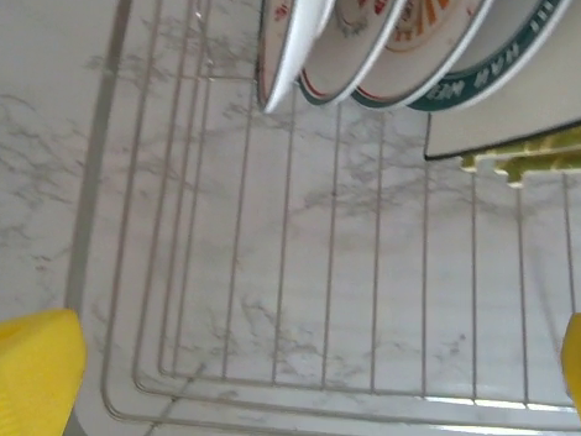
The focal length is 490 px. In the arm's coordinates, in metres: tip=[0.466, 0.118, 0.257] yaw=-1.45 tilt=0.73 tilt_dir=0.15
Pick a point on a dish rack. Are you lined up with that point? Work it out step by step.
Dish rack: at (313, 283)
Spot straight below the gripper: (332, 309)
Gap right in the picture ~ -0.013 m
Gap up in the picture ~ 0.017 m
Picture right, in the arm's axes = (cos(yaw), sin(yaw)) = (cos(-1.45), sin(-1.45)) = (0.121, -0.993)
Picture up, in the arm's axes = (-sin(yaw), cos(yaw)) = (0.993, 0.121)
Move = gap right * picture right + gap up * picture up = -0.013 * (0.121, -0.993) + 0.017 * (0.993, 0.121) = (0.015, 0.015) m
Goal = tip + move = (0.466, 0.118) + (0.015, 0.015) = (0.481, 0.133) m
Distance to move = sqrt(0.015**2 + 0.015**2) = 0.021 m
Lined up (within 0.02 m)? 0.021 >= 0.02, so no
